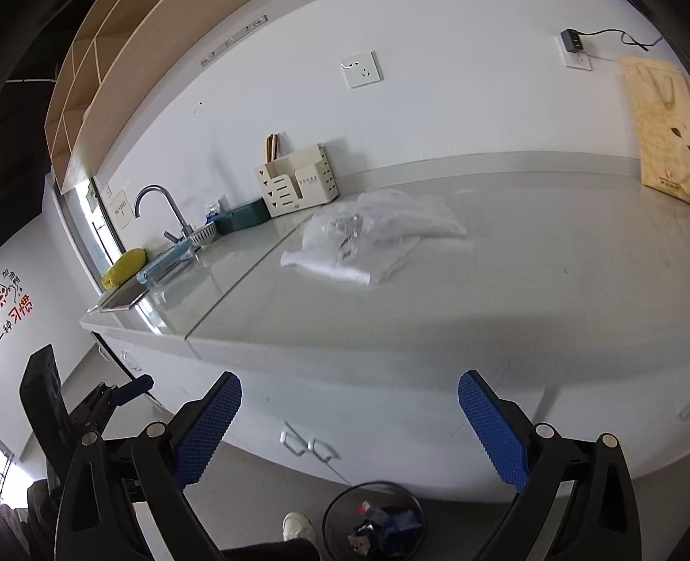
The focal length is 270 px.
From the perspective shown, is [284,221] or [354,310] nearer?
[354,310]

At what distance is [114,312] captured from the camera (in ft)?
2.29

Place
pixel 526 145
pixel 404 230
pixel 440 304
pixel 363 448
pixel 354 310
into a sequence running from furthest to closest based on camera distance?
pixel 526 145 > pixel 363 448 > pixel 404 230 > pixel 354 310 > pixel 440 304

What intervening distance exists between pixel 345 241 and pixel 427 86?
525 mm

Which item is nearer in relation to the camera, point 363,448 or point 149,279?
point 363,448

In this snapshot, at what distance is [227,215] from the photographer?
2.748 feet

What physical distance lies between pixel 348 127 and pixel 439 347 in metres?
0.66

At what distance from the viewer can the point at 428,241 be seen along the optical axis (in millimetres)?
350

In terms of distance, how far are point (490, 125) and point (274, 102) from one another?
0.60m

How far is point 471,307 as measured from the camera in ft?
0.74

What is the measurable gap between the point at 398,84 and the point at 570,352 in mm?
682

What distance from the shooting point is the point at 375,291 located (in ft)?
0.95

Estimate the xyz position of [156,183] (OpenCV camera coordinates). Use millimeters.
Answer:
(-895, -474, 1005)

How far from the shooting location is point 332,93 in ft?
2.01

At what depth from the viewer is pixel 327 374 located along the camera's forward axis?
259 mm

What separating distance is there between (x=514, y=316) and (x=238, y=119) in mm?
919

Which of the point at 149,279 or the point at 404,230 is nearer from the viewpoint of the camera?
the point at 404,230

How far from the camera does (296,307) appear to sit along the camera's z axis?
1.033 feet

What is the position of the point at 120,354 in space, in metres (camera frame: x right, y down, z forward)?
(-1.003, 0.311, 0.864)

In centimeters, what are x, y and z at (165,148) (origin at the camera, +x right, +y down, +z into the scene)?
(-76.6, -57.7, 87.7)

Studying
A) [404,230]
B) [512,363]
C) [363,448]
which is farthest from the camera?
[363,448]

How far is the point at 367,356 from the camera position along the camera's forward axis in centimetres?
22.0

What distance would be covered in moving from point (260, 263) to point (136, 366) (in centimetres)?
80.9
